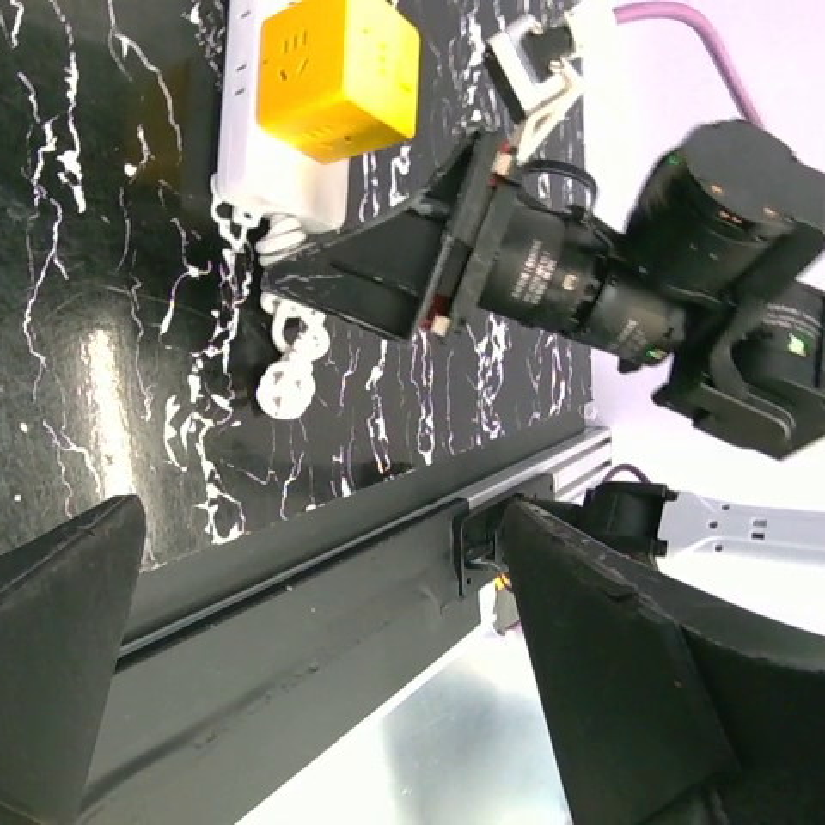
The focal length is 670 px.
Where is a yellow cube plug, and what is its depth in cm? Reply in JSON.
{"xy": [339, 59], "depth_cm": 30.7}
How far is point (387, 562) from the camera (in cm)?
49.4
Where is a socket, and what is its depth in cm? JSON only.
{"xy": [267, 179], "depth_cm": 35.1}
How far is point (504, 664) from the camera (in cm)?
64.8
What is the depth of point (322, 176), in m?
0.381
